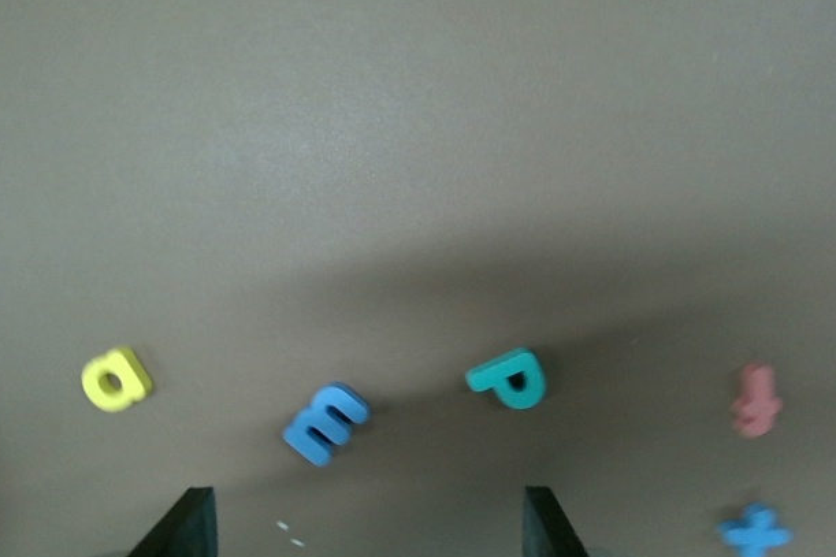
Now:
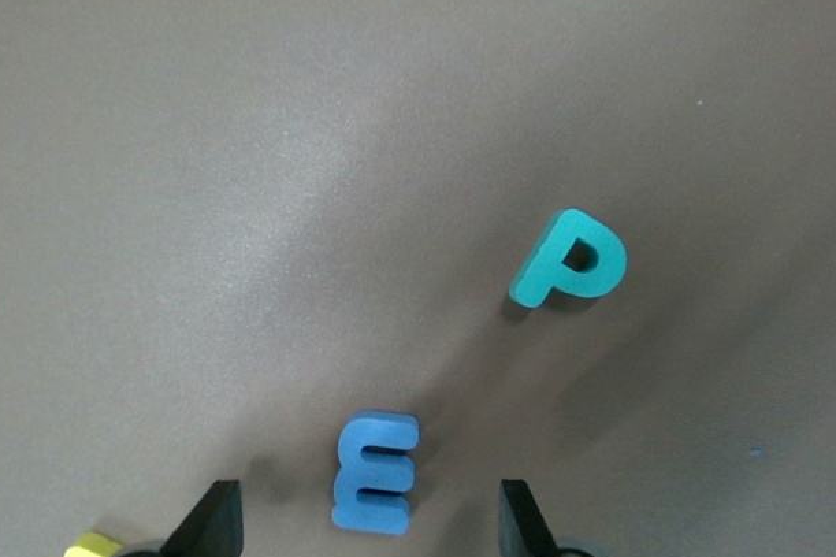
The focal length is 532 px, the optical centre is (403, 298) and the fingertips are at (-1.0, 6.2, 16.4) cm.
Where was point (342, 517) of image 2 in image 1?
[289, 435]
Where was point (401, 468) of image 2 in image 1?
[342, 429]
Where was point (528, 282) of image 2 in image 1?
[480, 376]
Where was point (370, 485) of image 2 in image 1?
[318, 427]
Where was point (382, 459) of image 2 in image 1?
[335, 418]
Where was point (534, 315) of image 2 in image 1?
[472, 394]
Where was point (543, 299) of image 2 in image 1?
[483, 390]
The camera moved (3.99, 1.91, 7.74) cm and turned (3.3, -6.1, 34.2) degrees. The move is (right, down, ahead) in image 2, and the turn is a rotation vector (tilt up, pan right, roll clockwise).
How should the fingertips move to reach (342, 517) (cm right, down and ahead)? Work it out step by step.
Same point in image 1: (289, 435)
Lens distortion: small
Corrected for the turn = (289, 435) rotated by (-3.3, 6.1, -34.2) degrees = (448, 490)
Shift in x = 448 − 342 = 106 px
Pixels from centre = 448 − 403 = 45 px
Depth = (focal length × move right − pixels from centre × move ahead) / shift = (532 × 3.99 − 45 × 7.74) / 106 = (2122.68 − 348.3) / 106 = 1774.38 / 106 = 16.7 cm
Right of the camera = (x − centre x) × depth / focal length = (342 − 403) × 16.7 / 532 = -1.9 cm
Down from the camera = (y − centre y) × depth / focal length = (517 − 298) × 16.7 / 532 = 6.9 cm
Offset = (right, down, depth) − fingertips = (-1.9, 6.9, 16.7) − (-1.0, 6.2, 16.4) = (-0.9, 0.7, 0.3) cm
Between the fingers? yes
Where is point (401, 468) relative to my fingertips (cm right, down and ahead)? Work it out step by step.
Same point in image 1: (342, 429)
Lens distortion: small
Corrected for the turn = (342, 429) rotated by (-3.3, 6.1, -34.2) degrees = (490, 456)
Shift in x = 490 − 401 = 89 px
Pixels from centre = 490 − 403 = 87 px
Depth = (focal length × move right − pixels from centre × move ahead) / shift = (532 × 3.99 − 87 × 7.74) / 89 = (2122.68 − 673.38) / 89 = 1449.3 / 89 = 16.3 cm
Right of the camera = (x − centre x) × depth / focal length = (401 − 403) × 16.3 / 532 = -0.1 cm
Down from the camera = (y − centre y) × depth / focal length = (468 − 298) × 16.3 / 532 = 5.2 cm
Offset = (right, down, depth) − fingertips = (-0.1, 5.2, 16.3) − (-1.0, 6.2, 16.4) = (0.9, -1.0, -0.1) cm
Between the fingers? yes
